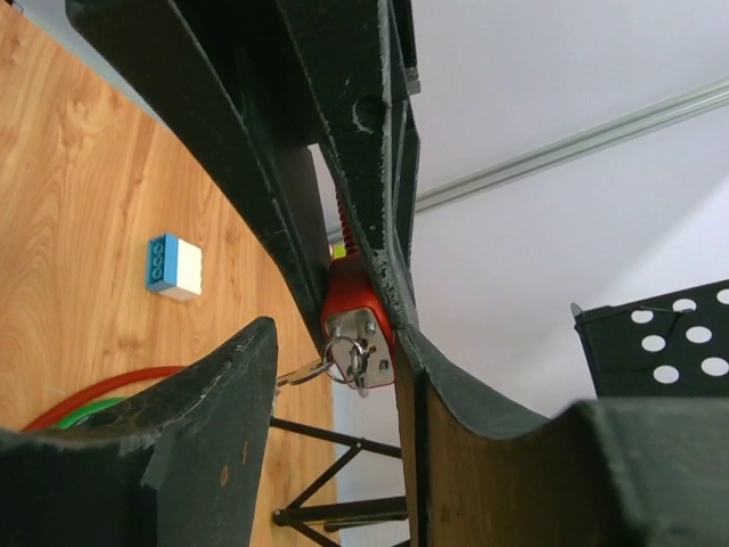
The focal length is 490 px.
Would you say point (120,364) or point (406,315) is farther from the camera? point (120,364)
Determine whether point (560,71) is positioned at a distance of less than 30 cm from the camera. nope
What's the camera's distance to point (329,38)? about 9.8 cm
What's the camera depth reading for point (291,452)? about 71.3 cm
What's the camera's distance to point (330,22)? about 9.6 cm
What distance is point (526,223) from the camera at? about 85.5 cm
